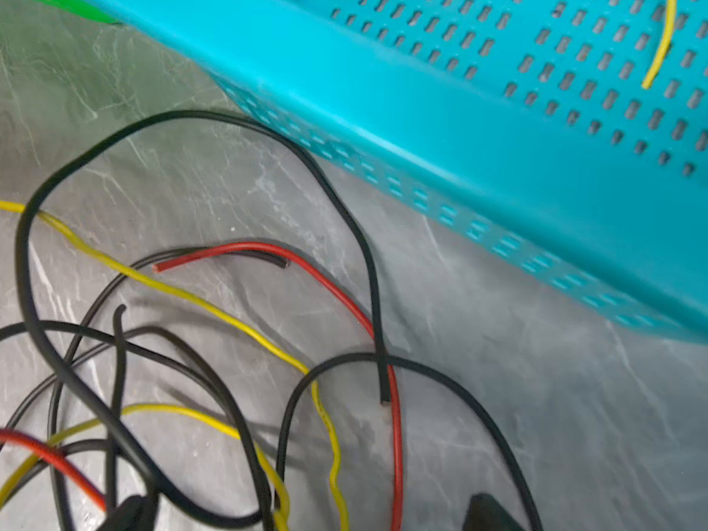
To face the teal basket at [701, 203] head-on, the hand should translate 4.9 cm right and 7.4 cm up.
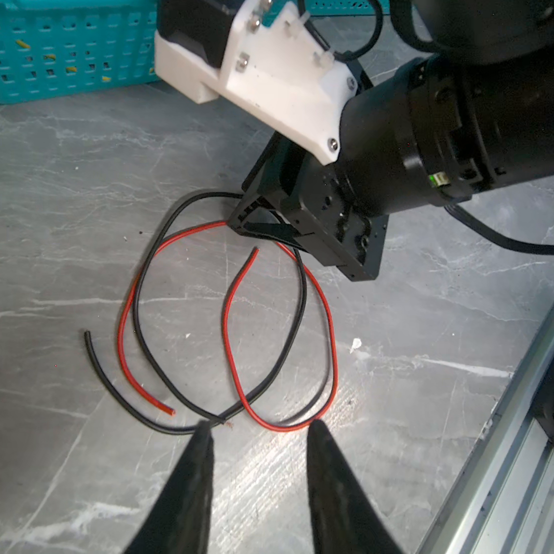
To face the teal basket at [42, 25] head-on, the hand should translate 10.1 cm left and 10.4 cm up.
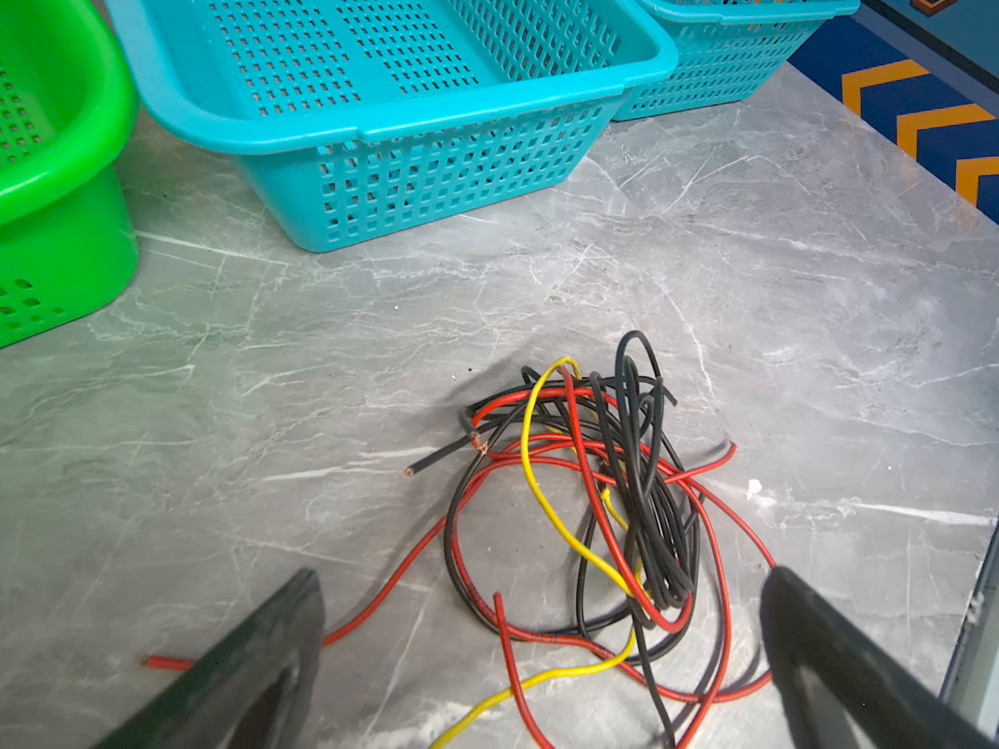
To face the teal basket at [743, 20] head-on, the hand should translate 13.7 cm right and 13.1 cm up.
